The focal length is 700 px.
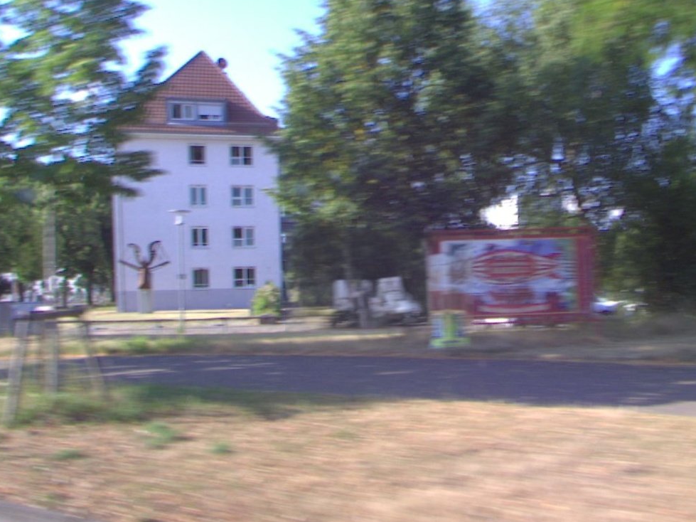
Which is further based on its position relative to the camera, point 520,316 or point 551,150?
point 551,150

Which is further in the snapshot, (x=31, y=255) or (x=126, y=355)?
(x=31, y=255)

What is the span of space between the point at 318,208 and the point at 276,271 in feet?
110

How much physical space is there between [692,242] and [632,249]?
92.1 inches

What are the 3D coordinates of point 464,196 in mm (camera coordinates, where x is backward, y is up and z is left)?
(-15163, 1355, -2569)

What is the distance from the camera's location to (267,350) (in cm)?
1525

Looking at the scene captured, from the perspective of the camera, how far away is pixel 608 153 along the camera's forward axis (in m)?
16.5

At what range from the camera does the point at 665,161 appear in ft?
66.7

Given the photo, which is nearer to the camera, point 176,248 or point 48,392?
point 48,392

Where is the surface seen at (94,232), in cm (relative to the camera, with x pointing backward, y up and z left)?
(-8156, 282, 2705)

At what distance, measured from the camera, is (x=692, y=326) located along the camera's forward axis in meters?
15.0

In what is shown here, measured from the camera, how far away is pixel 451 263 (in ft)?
47.9

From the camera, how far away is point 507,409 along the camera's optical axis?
7.79 meters

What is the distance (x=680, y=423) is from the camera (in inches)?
253

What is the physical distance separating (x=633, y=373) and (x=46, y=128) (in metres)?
8.18

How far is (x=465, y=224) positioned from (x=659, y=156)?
6.43m

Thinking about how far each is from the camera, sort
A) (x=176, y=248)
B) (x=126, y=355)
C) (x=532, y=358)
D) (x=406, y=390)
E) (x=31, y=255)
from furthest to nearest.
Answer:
(x=31, y=255) > (x=176, y=248) > (x=126, y=355) > (x=532, y=358) > (x=406, y=390)

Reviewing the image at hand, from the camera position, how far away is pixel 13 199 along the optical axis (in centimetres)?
913

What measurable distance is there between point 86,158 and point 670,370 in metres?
8.42

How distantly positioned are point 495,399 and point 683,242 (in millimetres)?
15129

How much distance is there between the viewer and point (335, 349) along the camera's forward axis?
48.0 feet

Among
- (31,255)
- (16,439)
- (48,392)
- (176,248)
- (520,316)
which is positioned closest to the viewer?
(16,439)

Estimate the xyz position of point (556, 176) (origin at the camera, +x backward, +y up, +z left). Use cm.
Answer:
(-1901, 229, -581)
